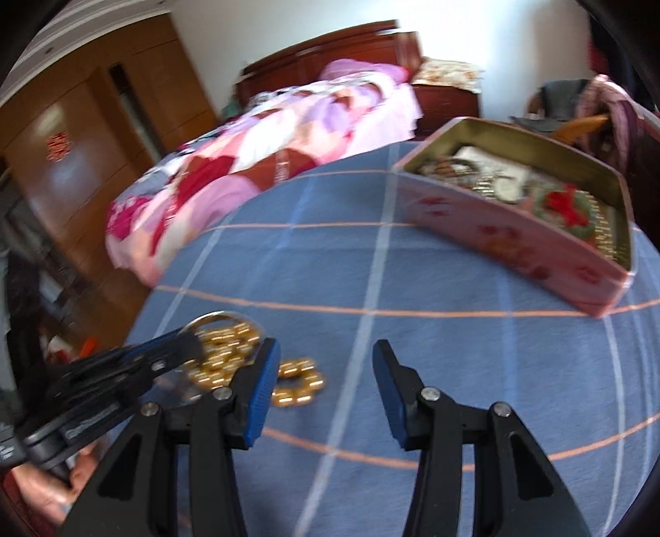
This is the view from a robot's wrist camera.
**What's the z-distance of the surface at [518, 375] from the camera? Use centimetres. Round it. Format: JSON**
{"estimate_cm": 10}

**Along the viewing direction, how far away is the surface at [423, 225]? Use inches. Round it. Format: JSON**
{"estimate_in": 8}

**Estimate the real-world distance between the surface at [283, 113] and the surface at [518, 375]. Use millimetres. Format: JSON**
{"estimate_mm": 953}

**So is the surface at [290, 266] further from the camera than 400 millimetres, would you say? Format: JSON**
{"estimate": false}

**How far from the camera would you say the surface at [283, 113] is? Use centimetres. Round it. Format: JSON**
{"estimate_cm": 75}

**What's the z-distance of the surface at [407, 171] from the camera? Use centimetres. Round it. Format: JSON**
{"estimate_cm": 19}

